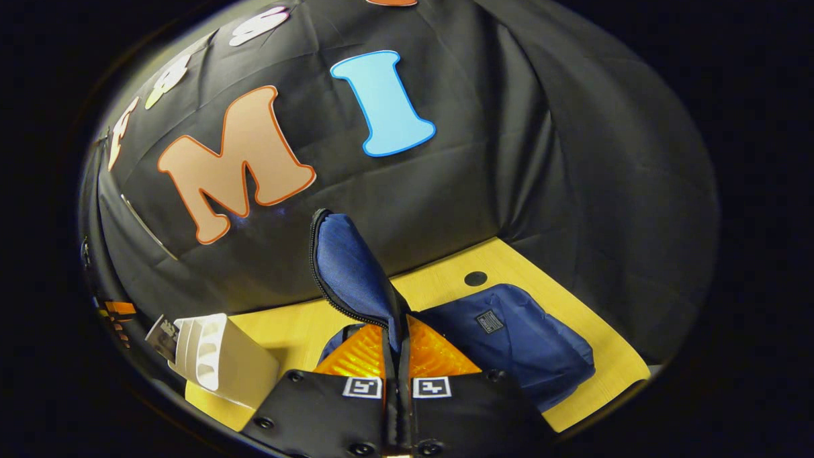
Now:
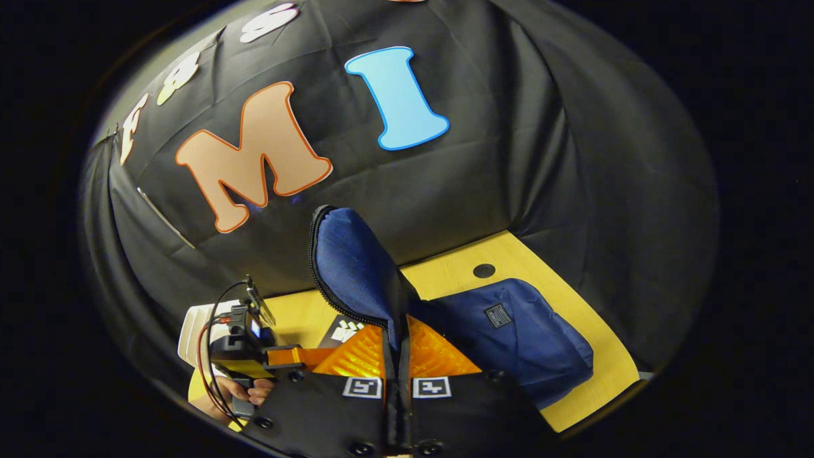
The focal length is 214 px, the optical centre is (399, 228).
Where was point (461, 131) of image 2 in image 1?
[447, 136]
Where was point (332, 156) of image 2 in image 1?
[316, 163]
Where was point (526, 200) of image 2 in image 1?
[515, 205]
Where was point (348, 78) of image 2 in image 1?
[333, 82]
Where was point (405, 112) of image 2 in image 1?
[391, 117]
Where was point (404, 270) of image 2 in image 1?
[394, 281]
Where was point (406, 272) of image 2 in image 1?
[396, 283]
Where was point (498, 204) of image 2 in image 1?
[487, 210]
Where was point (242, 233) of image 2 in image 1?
[223, 244]
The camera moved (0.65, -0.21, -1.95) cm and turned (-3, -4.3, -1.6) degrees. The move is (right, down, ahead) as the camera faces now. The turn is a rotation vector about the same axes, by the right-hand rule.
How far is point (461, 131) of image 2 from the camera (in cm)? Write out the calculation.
Same point in image 1: (447, 136)
Lens distortion: too large to triangulate
Depth by eye ≈ 43.6 cm
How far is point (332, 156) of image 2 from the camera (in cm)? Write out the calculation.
Same point in image 1: (316, 163)
Lens distortion: too large to triangulate
Depth by eye ≈ 43.2 cm
